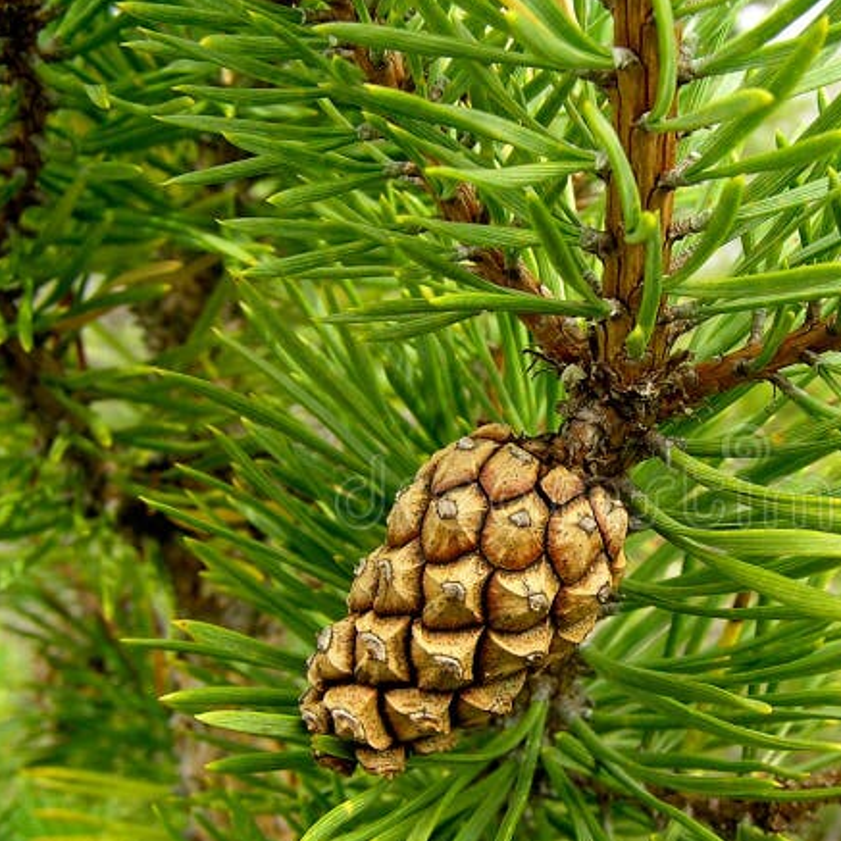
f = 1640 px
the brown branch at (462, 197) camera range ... 7.4 in
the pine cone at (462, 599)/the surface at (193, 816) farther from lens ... The surface at (193, 816)
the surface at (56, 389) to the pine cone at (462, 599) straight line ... 4.0 in
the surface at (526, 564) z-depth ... 7.0 in
